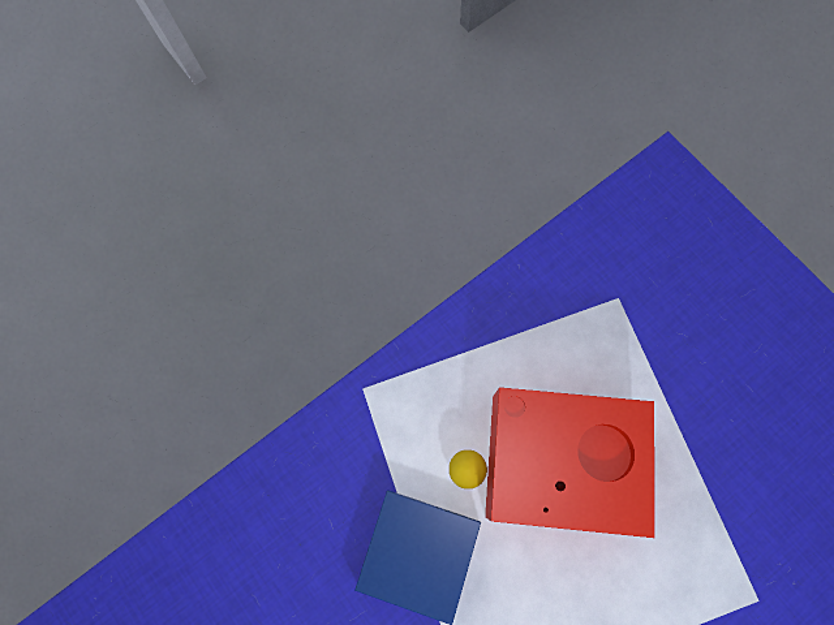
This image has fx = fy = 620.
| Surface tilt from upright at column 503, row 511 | 90 degrees |
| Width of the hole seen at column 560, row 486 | 10mm |
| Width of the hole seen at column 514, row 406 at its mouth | 21mm |
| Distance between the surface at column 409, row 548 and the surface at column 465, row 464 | 100mm |
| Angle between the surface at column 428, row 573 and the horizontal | 0 degrees |
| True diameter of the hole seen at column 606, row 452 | 54mm |
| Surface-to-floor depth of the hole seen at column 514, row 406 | 3mm |
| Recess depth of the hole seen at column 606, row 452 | 13mm |
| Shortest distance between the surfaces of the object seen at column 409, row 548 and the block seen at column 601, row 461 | 7mm |
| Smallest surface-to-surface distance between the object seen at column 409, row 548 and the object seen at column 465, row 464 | 26mm |
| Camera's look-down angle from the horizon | 75 degrees |
